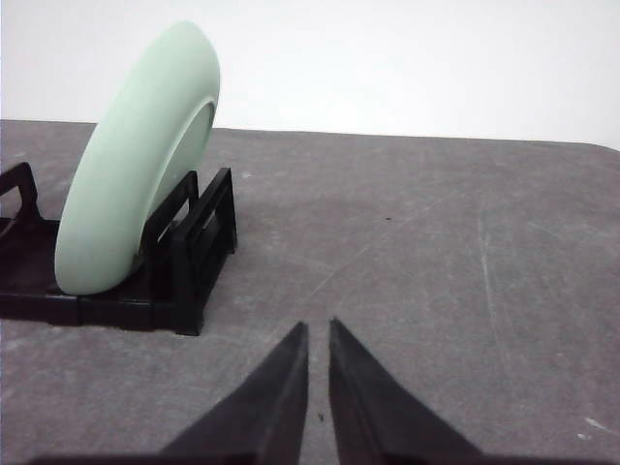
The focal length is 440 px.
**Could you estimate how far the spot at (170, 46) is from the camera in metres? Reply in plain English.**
0.240 metres, roughly.

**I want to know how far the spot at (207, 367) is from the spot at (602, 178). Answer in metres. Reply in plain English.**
roughly 0.549 metres

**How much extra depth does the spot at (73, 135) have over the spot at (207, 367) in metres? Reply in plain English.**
Roughly 0.379 metres.

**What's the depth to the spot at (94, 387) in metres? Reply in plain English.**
0.261 metres from the camera.

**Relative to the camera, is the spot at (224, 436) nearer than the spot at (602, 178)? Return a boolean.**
True

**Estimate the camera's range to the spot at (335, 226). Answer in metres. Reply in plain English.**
Its depth is about 0.441 metres.

